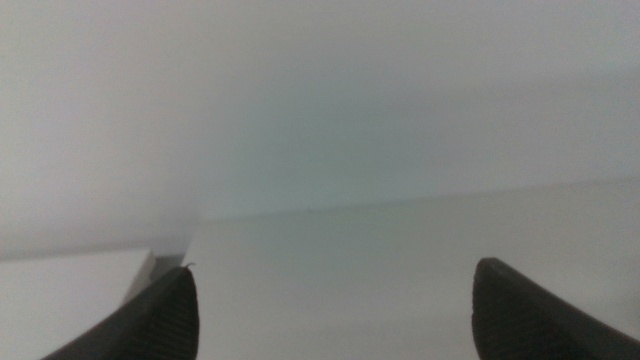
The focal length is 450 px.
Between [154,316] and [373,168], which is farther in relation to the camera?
[373,168]

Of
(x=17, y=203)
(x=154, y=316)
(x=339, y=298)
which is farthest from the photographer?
(x=17, y=203)

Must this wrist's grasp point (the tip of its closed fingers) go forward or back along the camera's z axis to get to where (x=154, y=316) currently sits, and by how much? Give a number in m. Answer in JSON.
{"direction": "back", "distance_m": 0.025}

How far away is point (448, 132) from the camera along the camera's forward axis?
0.64 m

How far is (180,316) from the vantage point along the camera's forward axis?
0.11 metres

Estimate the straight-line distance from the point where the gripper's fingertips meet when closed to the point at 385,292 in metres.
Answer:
0.42

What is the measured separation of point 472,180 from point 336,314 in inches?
12.33

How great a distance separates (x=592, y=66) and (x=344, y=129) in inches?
13.27

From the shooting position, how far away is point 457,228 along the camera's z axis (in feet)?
2.01

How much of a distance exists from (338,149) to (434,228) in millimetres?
172

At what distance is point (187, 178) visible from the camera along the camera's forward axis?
2.178 ft

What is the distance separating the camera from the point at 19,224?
69.3 centimetres

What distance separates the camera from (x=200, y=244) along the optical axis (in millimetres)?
649

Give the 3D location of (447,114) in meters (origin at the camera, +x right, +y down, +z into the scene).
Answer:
(0.176, -0.091, 0.626)

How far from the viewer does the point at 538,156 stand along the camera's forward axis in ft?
2.17

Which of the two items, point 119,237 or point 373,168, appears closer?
point 373,168

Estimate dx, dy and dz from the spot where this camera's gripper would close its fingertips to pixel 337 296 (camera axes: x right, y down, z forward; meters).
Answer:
(0.017, 0.103, 0.403)

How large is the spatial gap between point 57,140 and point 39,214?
135mm

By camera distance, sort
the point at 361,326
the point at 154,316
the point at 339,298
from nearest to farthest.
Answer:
the point at 154,316, the point at 361,326, the point at 339,298

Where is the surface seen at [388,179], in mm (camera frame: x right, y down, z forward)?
(102, -1, 673)

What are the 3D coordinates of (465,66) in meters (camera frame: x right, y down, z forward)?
(0.191, -0.149, 0.595)

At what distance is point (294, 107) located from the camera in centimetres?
61.6

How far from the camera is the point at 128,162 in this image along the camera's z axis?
0.65m

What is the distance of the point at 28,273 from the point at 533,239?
0.68 metres

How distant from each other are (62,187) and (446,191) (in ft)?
1.86

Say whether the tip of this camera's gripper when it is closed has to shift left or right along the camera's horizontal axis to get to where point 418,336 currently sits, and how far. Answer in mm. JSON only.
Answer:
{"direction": "right", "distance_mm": 96}

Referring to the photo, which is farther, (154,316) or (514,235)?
(514,235)
